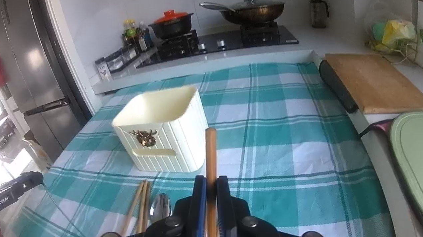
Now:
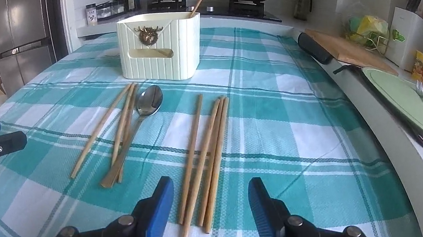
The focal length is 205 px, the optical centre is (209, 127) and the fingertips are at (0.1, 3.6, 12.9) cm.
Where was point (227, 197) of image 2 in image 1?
out of view
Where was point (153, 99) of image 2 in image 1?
[163, 213]
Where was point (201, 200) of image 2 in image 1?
out of view
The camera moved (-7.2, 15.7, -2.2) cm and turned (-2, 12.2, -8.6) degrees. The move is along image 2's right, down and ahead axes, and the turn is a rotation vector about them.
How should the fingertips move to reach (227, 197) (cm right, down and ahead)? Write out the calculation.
In image 1: out of view, so can't triangulate
Depth by eye ≈ 19.6 cm
Right of the camera ≈ 1.7 cm
Down from the camera ≈ 7.1 cm
From the fingertips = (right, down, depth) − fingertips = (1.7, 7.1, 19.6) − (0.1, 3.6, 12.9) = (1.6, 3.5, 6.7) cm
Between the fingers? no
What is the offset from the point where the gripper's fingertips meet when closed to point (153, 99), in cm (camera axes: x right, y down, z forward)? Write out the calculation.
In image 1: (163, 213)
Lens distortion: too large to triangulate
Depth by eye ≈ 31.4 cm
Right of the camera ≈ -8.9 cm
Down from the camera ≈ -4.5 cm
From the fingertips = (right, down, depth) − fingertips = (-8.9, -4.5, 31.4) − (0.1, 3.6, 12.9) = (-9.0, -8.1, 18.5) cm
Between the fingers? no
